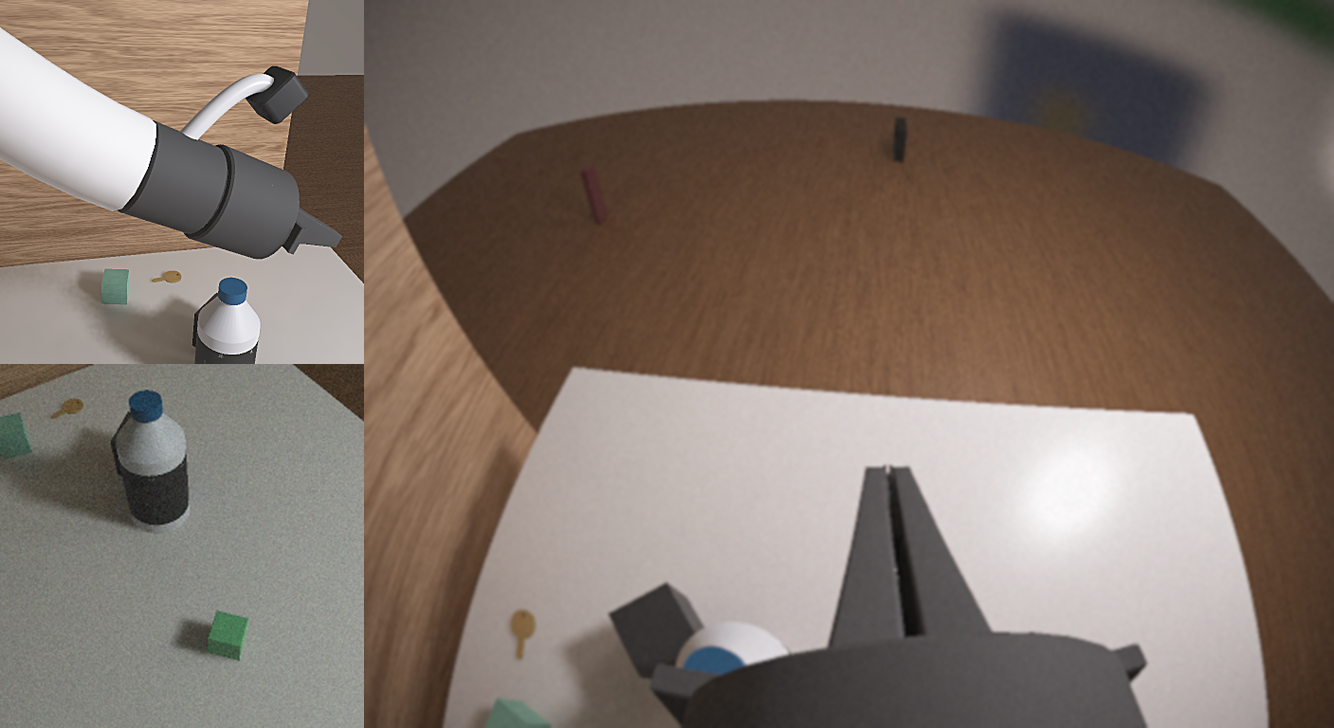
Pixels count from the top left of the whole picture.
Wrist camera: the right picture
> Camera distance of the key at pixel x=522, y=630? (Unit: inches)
10.1 inches.
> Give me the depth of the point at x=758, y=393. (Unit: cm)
45.6 centimeters.
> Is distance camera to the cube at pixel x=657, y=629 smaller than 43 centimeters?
Yep.
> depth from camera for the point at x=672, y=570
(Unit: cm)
32.1 centimeters.
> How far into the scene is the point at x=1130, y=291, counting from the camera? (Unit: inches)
72.4 inches.
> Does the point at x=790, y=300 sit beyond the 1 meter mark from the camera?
Yep.
